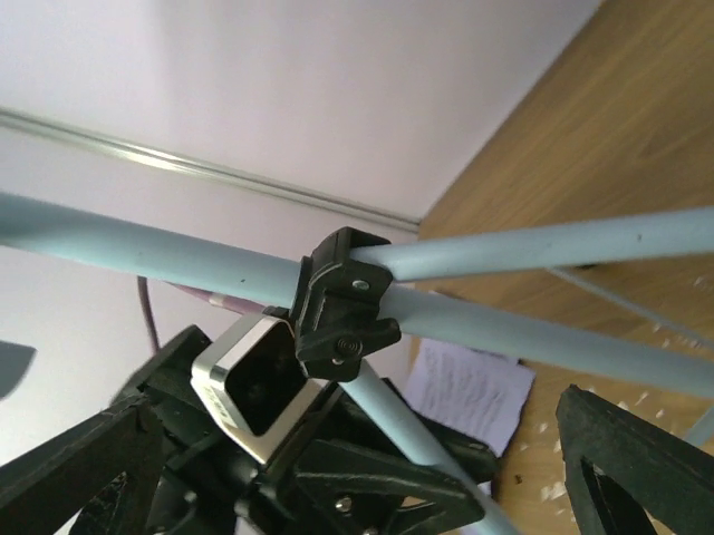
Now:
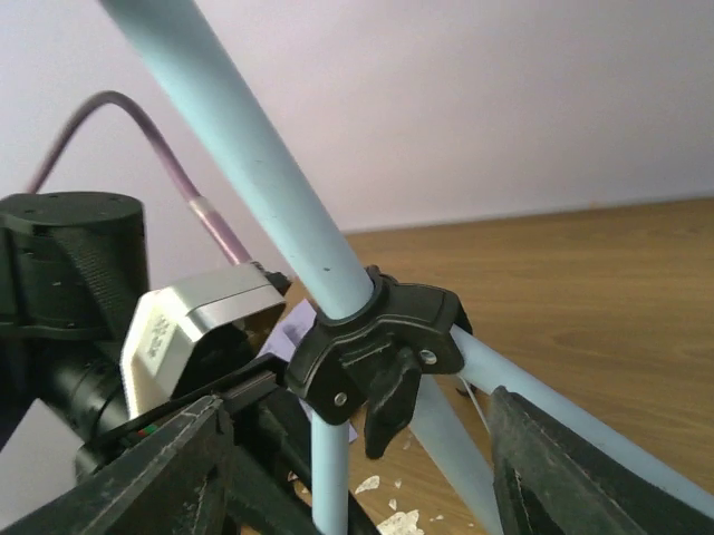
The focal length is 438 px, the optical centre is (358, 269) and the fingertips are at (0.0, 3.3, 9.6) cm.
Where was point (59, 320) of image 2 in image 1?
[198, 435]
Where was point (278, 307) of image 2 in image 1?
[277, 326]
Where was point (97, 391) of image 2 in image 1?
[251, 466]
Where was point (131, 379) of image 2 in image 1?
[239, 440]
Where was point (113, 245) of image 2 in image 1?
[186, 365]
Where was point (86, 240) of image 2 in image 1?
[166, 374]
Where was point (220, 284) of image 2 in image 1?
[228, 339]
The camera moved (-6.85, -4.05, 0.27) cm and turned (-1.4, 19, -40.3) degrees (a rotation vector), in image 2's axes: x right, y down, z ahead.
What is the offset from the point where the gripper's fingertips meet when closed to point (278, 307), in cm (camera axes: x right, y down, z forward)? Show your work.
Same point in image 1: (277, 326)
Lens distortion: small
Without the rotation = (277, 326) rotated by (1.4, -19, 40.3) degrees = (106, 194)
Shift in x = 106 - 278 = -172 px
Pixels from centre = 106 - 358 = -252 px
Depth = (focal length * move right - pixels from centre * move ahead) / shift = (438 * (-6.85) - (-252) * 0.27) / (-172) = (-3000.3 - (-68.04)) / (-172) = -2932.26 / (-172) = 17.0 cm
Right of the camera = (x - centre x) * depth / focal length = (278 - 358) * 17.0 / 438 = -3.1 cm
Down from the camera = (y - centre y) * depth / focal length = (307 - 269) * 17.0 / 438 = 1.5 cm
Offset = (right, down, depth) - fingertips = (-3.1, 1.5, 17.0) - (0.0, 3.3, 9.6) = (-3.1, -1.8, 7.4) cm
Between the fingers? no
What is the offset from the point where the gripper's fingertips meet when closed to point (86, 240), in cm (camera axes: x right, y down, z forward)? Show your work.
Same point in image 1: (166, 374)
Lens distortion: small
Without the rotation = (166, 374) rotated by (1.4, -19, 40.3) degrees = (-61, 144)
Shift in x = -61 - 86 = -147 px
Pixels from centre = -61 - 358 = -419 px
Depth = (focal length * move right - pixels from centre * move ahead) / shift = (438 * (-6.85) - (-419) * 0.27) / (-147) = (-3000.3 - (-113.13)) / (-147) = -2887.17 / (-147) = 19.6 cm
Right of the camera ~ -12.3 cm
Down from the camera ~ -1.3 cm
Offset = (right, down, depth) - fingertips = (-12.3, -1.3, 19.6) - (0.0, 3.3, 9.6) = (-12.3, -4.6, 10.0) cm
Between the fingers? no
